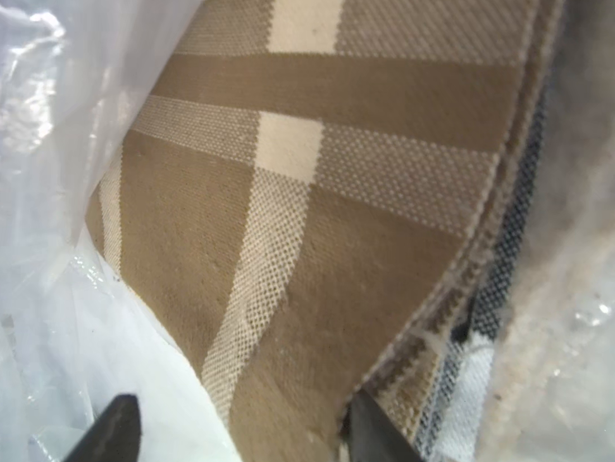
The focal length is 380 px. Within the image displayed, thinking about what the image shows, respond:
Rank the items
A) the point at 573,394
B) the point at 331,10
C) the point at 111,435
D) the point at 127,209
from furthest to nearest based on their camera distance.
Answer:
the point at 127,209 > the point at 573,394 > the point at 331,10 > the point at 111,435

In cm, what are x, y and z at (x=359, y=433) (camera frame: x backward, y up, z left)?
(-9.2, -4.2, -1.0)

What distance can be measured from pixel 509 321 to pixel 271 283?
0.279ft

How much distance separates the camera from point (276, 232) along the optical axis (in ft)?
0.496

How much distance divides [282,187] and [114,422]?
0.094 meters

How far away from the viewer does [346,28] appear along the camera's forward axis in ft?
0.401

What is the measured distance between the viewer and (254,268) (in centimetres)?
16.1

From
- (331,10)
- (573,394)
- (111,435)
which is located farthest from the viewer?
(573,394)

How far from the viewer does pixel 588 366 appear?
160mm

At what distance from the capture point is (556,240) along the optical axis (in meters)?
0.142

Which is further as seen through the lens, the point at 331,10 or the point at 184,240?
the point at 184,240

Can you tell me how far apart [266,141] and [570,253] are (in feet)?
0.360

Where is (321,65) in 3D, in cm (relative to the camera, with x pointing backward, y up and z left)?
(-13.0, 5.4, -0.4)

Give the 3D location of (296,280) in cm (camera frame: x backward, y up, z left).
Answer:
(-14.8, -1.7, 0.6)

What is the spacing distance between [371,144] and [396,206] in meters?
0.020

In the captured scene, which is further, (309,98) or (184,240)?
(184,240)

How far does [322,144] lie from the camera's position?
135 mm

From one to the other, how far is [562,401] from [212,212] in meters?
0.155

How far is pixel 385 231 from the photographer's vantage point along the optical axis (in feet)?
0.418

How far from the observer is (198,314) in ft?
0.623

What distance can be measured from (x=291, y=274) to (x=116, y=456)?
0.084 m

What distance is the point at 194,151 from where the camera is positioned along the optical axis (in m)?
0.177

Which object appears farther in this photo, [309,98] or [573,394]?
[573,394]
